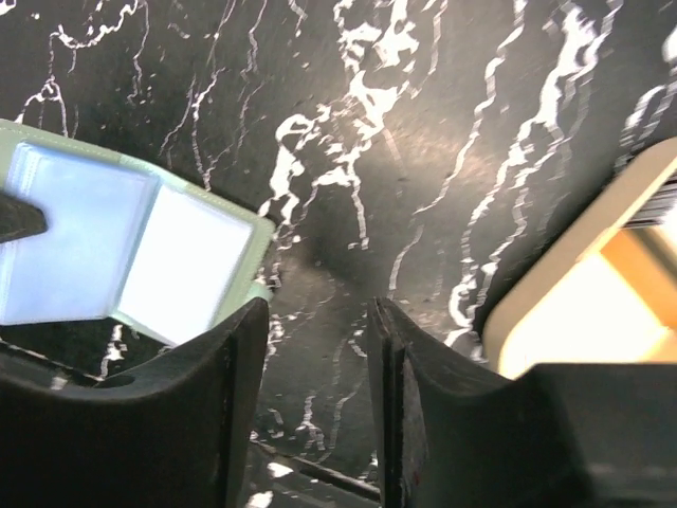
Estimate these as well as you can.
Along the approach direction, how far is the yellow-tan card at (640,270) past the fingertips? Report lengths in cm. ~5.9 cm
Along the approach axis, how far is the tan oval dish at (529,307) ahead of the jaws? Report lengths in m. ~0.039 m
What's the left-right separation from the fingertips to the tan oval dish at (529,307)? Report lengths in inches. right 4.4 in
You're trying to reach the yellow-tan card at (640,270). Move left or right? right
